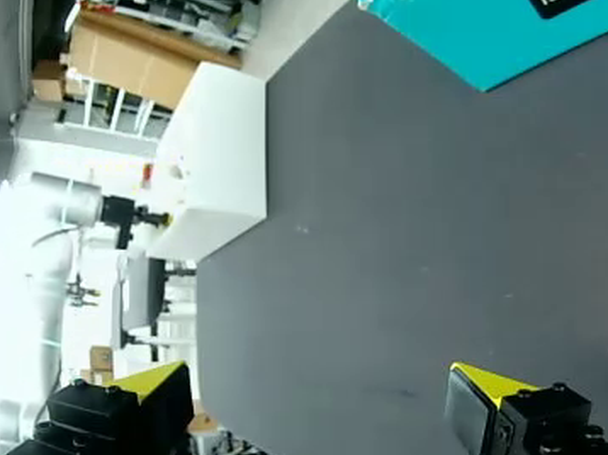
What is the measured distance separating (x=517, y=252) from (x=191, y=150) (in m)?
0.49

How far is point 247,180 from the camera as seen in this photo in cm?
60.8

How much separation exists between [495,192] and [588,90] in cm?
12.5

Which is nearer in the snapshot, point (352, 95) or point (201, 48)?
point (352, 95)

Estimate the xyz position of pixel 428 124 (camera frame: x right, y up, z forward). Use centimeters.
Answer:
(12.8, 10.8, 34.7)

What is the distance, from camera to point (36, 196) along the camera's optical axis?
24.20 inches

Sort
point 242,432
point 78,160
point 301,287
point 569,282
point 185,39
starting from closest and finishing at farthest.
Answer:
point 569,282
point 301,287
point 242,432
point 185,39
point 78,160

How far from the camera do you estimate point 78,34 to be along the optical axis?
250.5cm

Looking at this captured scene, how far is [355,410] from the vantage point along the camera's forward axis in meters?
0.37

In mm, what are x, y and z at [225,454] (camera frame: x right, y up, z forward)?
(-518, -1421, 1909)

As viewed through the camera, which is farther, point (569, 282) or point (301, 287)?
point (301, 287)

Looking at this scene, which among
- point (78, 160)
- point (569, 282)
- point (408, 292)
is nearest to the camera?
point (569, 282)

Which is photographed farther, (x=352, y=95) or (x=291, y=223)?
(x=291, y=223)

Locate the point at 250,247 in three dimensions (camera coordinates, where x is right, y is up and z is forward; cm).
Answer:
(-9.8, -3.5, 65.1)

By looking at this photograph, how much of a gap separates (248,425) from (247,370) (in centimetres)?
10.7

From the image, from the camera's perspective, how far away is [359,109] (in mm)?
445

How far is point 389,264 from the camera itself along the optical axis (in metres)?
0.37

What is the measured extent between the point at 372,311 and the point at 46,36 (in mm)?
5548

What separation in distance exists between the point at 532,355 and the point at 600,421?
82mm

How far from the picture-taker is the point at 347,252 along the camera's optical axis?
1.402 ft

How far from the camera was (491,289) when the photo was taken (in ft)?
0.88

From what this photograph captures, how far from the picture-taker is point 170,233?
64.6 cm

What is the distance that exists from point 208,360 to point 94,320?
154.72 inches
